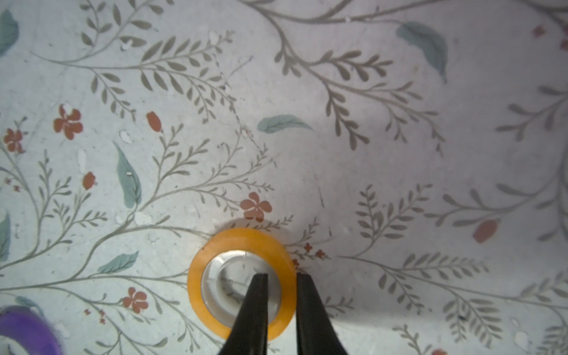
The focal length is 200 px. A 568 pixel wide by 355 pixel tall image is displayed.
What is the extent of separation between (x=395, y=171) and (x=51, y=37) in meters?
0.18

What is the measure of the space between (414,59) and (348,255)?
0.09 m

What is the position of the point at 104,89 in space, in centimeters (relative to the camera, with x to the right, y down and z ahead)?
(-8.8, -3.9, 9.8)

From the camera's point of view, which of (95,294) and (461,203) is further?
(95,294)

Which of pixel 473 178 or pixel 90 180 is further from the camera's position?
pixel 90 180

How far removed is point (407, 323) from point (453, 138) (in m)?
0.09

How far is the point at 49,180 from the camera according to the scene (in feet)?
0.36

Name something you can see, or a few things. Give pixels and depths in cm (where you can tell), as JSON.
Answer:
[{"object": "yellow-orange tape ring", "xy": [243, 236]}, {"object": "table", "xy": [399, 153], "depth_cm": 8.7}]

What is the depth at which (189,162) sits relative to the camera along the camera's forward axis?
9.8 cm

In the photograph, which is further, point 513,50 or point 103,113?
point 103,113

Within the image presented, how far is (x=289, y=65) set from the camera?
8.7 centimetres

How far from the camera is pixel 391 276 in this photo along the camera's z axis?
0.312 feet

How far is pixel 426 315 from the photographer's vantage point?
96 mm

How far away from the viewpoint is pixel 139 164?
4.00 inches

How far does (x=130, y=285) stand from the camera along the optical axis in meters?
0.11

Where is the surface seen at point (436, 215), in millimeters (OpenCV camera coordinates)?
(70, 17, 89)

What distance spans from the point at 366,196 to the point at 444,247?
0.04 metres

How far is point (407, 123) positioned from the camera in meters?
0.09
